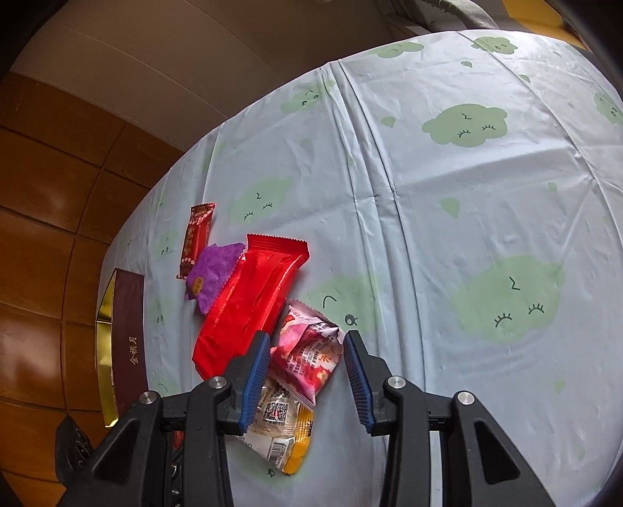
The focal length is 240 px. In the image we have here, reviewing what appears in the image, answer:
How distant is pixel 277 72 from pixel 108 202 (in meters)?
1.041

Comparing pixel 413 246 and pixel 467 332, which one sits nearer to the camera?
pixel 467 332

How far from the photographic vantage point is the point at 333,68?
20.0cm

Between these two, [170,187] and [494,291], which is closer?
[494,291]

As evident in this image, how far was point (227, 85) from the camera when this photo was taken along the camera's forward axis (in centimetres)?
89.2

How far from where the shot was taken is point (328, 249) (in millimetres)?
153

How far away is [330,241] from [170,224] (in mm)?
264

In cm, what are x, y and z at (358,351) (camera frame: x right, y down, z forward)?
(2.3, 3.4, 9.9)

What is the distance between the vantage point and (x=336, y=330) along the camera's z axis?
127mm

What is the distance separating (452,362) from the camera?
0.322 ft

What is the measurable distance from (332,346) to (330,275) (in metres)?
0.044

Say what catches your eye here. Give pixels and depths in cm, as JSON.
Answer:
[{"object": "pink snack packet", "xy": [306, 353], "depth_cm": 11.9}, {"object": "purple packet", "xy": [212, 273], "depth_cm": 16.4}, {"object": "small brown-red bar", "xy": [197, 238], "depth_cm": 21.5}, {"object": "long red packet", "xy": [249, 308], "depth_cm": 14.5}]

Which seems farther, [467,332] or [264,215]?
[264,215]

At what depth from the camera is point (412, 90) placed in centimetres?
14.2

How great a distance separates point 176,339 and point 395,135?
0.282 m

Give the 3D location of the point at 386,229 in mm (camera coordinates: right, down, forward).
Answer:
(48, -26, 135)

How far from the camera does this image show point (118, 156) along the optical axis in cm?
88.6

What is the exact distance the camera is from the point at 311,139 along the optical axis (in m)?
0.186
